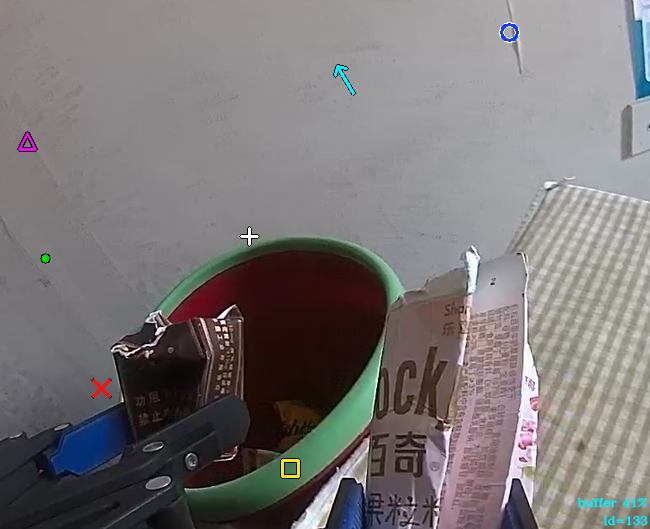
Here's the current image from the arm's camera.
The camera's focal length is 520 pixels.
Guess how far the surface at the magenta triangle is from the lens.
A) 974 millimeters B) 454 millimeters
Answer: B) 454 millimeters
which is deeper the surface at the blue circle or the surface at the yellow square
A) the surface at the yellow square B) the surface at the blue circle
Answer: B) the surface at the blue circle
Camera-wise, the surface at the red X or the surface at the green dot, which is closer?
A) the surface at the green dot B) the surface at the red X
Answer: A) the surface at the green dot
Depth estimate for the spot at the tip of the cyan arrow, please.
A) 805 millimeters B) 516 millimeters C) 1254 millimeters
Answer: B) 516 millimeters
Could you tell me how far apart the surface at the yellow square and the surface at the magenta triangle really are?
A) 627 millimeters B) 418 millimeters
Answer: B) 418 millimeters
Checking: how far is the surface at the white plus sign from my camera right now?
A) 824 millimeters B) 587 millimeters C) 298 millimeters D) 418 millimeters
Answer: B) 587 millimeters
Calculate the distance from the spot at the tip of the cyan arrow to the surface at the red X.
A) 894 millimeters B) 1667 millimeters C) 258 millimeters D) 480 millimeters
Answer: D) 480 millimeters
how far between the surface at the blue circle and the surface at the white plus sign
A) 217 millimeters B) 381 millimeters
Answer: B) 381 millimeters
